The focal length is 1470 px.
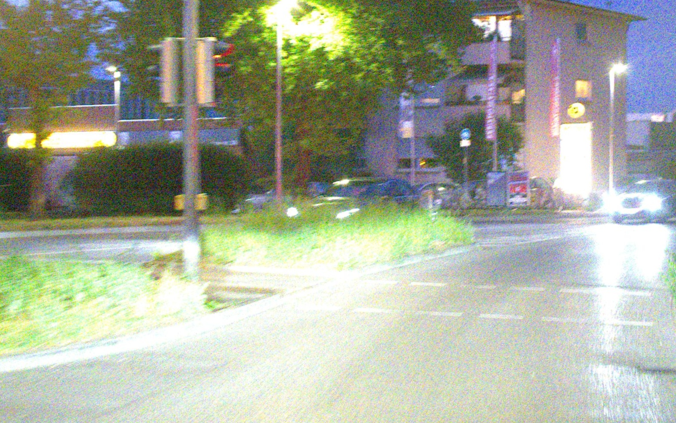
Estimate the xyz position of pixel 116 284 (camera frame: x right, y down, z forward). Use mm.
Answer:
(-1961, 645, 13109)

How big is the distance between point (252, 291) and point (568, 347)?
437 cm

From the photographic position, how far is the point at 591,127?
62197 millimetres

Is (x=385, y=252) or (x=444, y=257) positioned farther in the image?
(x=444, y=257)

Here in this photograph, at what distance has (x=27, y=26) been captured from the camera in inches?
1304

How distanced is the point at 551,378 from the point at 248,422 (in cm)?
310

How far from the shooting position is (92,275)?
43.8 feet

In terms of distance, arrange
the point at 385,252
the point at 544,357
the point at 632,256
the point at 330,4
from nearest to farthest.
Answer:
the point at 544,357, the point at 385,252, the point at 632,256, the point at 330,4

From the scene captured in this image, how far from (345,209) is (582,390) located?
14.6 metres

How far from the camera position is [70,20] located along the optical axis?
3751cm

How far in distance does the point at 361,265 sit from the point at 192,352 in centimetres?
938

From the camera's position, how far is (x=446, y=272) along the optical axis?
69.9 feet

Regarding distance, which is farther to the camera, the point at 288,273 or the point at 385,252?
the point at 385,252

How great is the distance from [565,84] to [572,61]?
155 cm

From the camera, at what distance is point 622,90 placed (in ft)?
253

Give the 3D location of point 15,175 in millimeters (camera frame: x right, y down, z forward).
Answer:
(-9527, -1059, 43646)

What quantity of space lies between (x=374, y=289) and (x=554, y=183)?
133 ft

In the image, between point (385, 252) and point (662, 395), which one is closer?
point (662, 395)

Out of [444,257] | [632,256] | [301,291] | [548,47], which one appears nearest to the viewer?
[301,291]

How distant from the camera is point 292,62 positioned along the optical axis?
41201 millimetres

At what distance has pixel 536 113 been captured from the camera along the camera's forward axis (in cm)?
7013

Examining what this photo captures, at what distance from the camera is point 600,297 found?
18.0 metres

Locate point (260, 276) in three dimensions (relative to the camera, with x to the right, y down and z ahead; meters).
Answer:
(-0.98, 0.82, 18.77)
